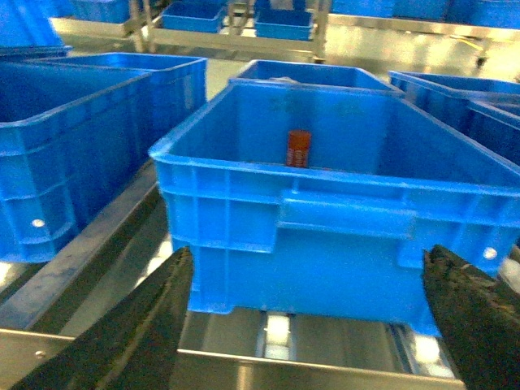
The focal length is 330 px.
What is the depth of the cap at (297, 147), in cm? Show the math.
Physical size ≈ 4.1 cm
Endpoints: (288, 147), (309, 149)
Apparent size = √((309 − 288)² + (149 − 147)²) = 21 px
Depth = focal length × physical size ÷ apparent size = 330 × 4.1 ÷ 21 = 64.4 cm
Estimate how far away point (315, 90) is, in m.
0.619
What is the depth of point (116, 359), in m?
0.061
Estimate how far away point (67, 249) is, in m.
0.378
